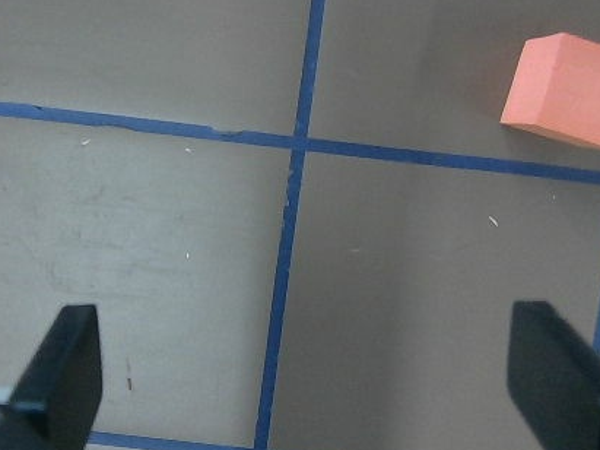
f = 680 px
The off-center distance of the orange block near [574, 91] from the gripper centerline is 18.4 centimetres right.
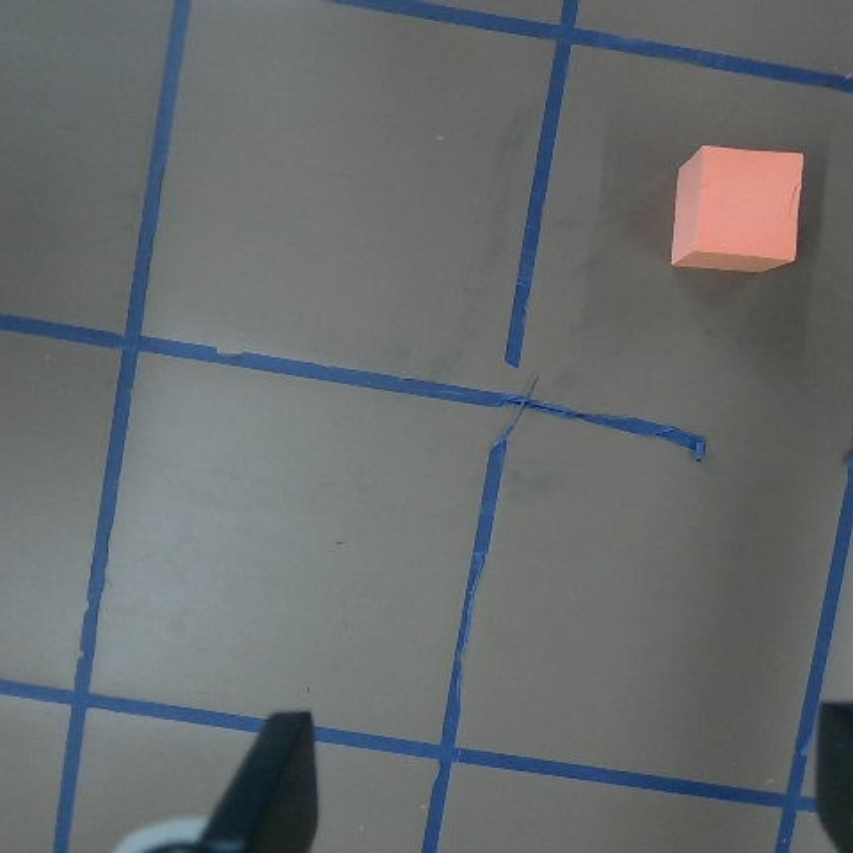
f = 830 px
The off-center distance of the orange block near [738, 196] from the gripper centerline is 12.3 centimetres right.
